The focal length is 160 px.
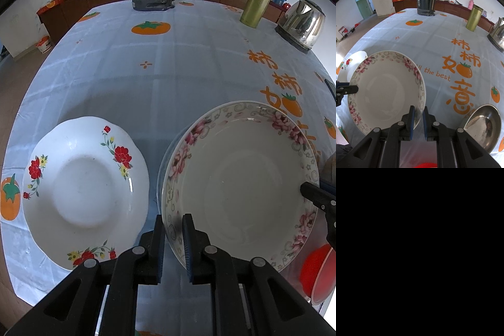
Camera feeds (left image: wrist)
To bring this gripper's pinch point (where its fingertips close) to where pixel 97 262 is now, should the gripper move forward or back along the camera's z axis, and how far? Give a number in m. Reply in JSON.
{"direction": "back", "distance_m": 0.065}

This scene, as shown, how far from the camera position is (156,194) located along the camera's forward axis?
176 mm

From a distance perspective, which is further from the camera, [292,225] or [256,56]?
[256,56]

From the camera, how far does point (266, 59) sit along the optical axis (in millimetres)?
247

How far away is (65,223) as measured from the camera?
0.162m

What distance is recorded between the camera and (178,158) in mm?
116

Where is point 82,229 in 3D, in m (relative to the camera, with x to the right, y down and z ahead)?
(-0.105, 0.072, 0.162)

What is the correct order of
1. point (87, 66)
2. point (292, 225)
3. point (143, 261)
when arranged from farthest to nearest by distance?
point (87, 66) → point (292, 225) → point (143, 261)

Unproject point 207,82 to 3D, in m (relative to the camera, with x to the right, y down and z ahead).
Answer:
(0.060, -0.133, 0.217)

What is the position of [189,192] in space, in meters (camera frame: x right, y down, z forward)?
(0.018, 0.021, 0.132)

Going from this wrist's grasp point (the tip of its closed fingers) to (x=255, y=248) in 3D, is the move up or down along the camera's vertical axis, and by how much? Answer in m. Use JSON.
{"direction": "down", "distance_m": 0.041}

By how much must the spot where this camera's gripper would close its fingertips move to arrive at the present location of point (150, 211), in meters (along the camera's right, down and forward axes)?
(-0.023, 0.006, 0.045)

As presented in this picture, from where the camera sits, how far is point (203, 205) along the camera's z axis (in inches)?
5.42

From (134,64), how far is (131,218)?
24.2 centimetres

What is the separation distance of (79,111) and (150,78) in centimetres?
11.9

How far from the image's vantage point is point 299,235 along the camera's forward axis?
0.120m

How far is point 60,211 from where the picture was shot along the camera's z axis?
0.166 m

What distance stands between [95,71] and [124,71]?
0.058m

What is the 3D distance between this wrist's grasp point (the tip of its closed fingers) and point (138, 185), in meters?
0.049

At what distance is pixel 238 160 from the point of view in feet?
0.470

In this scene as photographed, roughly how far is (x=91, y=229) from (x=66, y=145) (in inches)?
4.31

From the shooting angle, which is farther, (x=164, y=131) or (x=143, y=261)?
(x=164, y=131)

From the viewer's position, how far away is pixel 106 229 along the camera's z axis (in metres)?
0.159

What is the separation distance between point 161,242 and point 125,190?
9.1cm

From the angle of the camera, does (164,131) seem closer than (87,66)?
Yes

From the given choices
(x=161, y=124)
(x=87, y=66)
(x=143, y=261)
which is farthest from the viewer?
(x=87, y=66)

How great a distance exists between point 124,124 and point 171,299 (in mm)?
232
